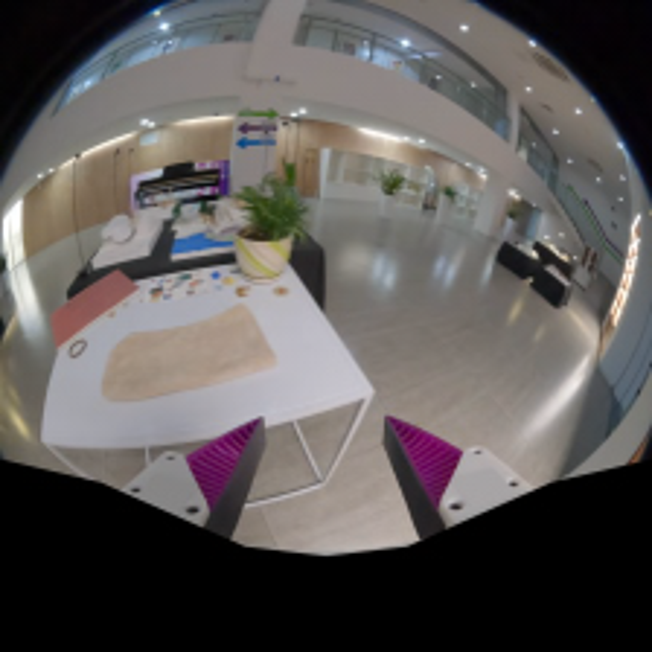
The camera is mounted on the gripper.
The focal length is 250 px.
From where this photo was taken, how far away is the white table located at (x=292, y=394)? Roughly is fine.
Maybe 47 cm.
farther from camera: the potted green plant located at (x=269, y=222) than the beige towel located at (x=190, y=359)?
yep
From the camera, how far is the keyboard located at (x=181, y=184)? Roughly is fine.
The camera is 290 cm from the keyboard located at (x=181, y=184).
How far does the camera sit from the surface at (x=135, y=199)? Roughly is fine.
The camera is 260 cm from the surface at (x=135, y=199).
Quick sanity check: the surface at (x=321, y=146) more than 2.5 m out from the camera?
yep
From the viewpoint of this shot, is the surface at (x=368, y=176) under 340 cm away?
nope
